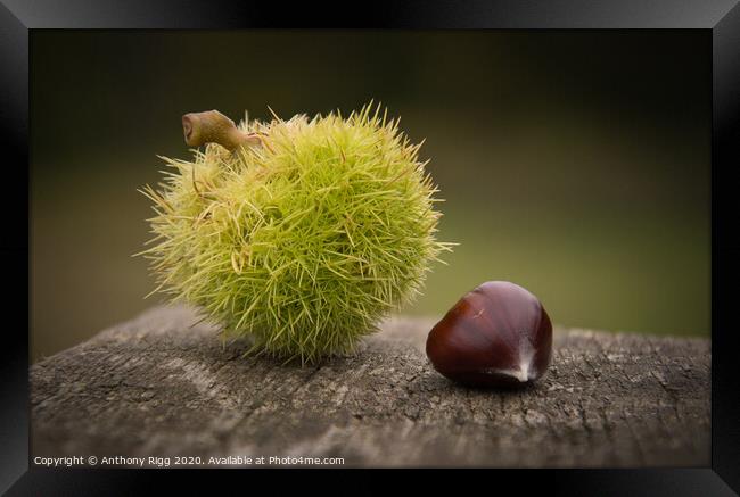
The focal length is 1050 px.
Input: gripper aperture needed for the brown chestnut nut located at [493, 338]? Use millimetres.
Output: 27 millimeters
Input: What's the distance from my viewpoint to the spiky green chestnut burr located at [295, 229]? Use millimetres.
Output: 225 millimeters
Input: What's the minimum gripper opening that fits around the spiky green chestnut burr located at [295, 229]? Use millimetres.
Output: 61 millimeters
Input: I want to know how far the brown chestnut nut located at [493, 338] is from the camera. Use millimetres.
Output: 224 millimeters
